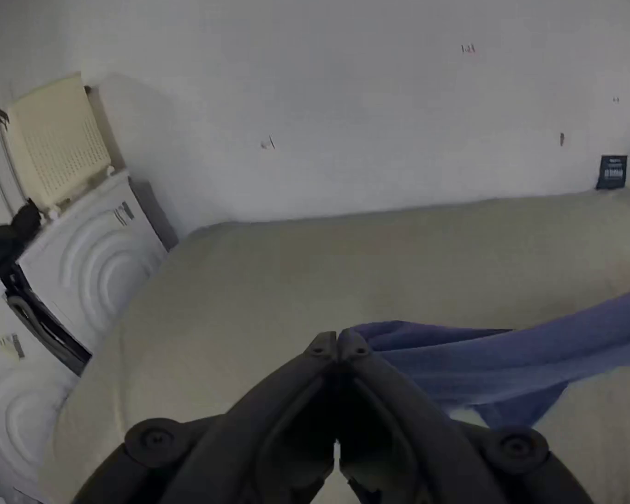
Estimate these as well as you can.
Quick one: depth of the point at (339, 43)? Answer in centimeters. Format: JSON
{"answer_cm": 54.7}
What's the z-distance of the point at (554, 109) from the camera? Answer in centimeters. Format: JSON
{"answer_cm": 48.0}
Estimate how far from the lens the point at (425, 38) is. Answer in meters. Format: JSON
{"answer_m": 0.484}
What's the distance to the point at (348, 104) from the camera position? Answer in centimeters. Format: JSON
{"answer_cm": 65.6}
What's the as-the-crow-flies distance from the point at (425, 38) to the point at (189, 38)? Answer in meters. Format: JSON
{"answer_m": 0.721}
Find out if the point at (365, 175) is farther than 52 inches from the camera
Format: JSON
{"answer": false}
